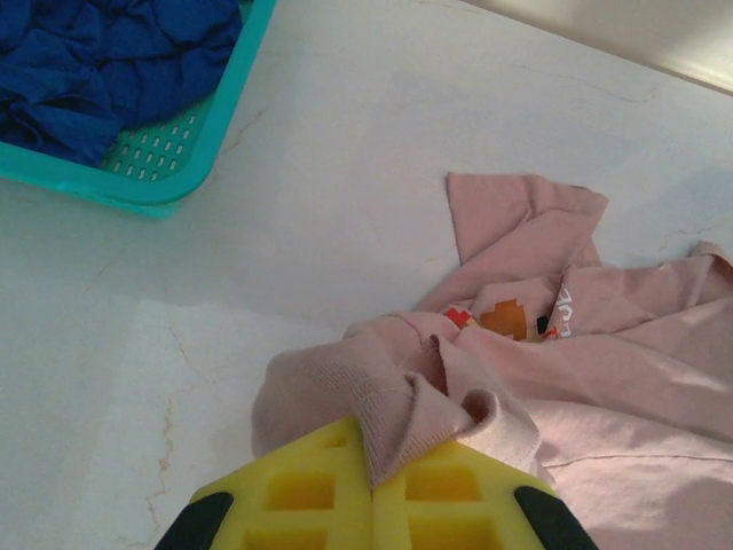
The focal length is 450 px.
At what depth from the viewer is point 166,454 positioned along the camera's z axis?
0.285 m

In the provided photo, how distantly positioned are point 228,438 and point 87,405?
0.090 metres

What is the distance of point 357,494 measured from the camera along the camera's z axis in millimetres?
63

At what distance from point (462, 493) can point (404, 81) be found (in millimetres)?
433

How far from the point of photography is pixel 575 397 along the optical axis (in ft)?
1.138

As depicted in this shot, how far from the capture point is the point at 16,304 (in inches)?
11.42

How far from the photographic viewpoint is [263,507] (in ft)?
0.200

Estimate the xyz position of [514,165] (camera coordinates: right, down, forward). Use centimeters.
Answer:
(14.6, -10.8, 44.5)

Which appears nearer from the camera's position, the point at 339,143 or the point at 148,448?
the point at 148,448

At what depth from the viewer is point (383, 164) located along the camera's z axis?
0.402 metres

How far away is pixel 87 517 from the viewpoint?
0.264 m

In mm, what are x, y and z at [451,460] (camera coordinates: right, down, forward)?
(14, 30, 73)

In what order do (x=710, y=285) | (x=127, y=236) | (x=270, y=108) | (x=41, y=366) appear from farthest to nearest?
(x=710, y=285)
(x=270, y=108)
(x=127, y=236)
(x=41, y=366)

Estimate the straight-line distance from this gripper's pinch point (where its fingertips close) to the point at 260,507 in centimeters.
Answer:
3.7

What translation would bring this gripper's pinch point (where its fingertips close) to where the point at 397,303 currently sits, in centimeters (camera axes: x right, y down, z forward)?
(2.3, -1.2, 26.9)

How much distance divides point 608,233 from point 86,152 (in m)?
0.459

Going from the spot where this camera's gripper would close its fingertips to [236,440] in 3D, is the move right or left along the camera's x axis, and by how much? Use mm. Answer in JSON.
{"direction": "left", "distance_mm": 89}

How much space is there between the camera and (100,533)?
263 mm

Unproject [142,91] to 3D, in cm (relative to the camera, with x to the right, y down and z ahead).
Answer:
(-17.1, -13.9, 33.9)

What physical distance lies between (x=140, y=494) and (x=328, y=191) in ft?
0.831

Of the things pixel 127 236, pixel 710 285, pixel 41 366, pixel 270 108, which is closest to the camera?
pixel 41 366

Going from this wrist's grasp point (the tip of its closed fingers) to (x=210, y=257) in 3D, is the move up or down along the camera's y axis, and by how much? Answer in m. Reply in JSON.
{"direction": "up", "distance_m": 0.048}

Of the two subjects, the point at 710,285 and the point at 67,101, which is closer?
the point at 67,101

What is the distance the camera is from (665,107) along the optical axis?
540 mm

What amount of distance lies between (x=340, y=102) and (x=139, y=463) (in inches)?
12.92

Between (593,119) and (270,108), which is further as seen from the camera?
(593,119)
